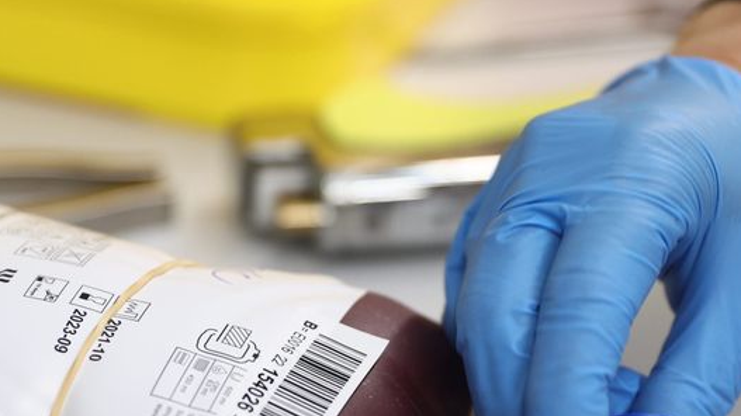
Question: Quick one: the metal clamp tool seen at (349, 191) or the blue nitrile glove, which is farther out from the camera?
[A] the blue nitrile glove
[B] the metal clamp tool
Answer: [B]

